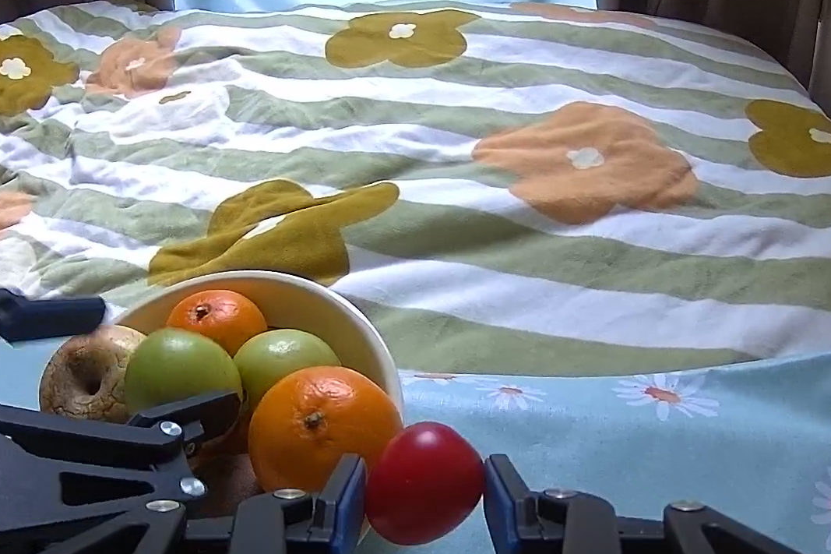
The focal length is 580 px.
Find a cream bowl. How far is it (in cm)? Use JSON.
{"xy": [361, 326], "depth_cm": 29.0}
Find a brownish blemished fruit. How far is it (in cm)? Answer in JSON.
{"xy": [89, 368], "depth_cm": 24.7}
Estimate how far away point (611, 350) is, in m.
0.526
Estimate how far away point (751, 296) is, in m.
0.536
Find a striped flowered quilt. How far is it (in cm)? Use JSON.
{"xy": [490, 179], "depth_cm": 68.7}
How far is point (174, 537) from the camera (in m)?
0.083
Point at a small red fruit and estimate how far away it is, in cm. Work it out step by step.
Pixel: (424, 483)
Endpoints: (376, 531), (466, 441)
Apparent span = √((466 - 376)² + (531 - 441)²) = 127 px
True span ≈ 3.2 cm
Distance from the camera = focal length × true span / apparent span = 580 × 3.2 / 127 = 14.6 cm
